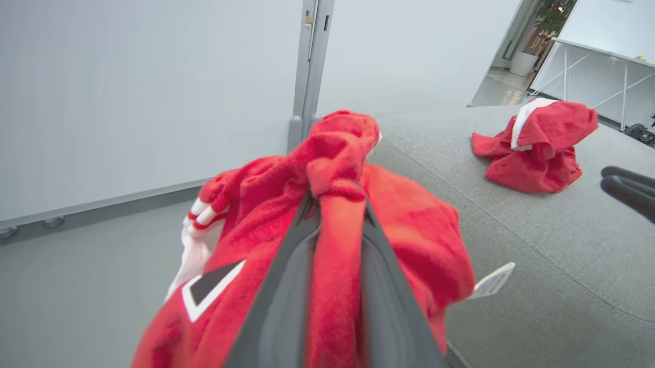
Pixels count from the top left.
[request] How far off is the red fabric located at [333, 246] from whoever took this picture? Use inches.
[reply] Close to 2.7in.
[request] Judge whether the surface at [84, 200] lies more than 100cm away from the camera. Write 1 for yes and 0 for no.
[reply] 0
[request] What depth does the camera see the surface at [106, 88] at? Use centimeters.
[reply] I'd say 44.4cm.
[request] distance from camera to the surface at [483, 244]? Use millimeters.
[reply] 340mm.
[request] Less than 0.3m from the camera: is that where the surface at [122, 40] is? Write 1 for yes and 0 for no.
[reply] 0
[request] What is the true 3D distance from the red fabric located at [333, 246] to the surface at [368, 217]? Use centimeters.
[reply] Close to 1.7cm.
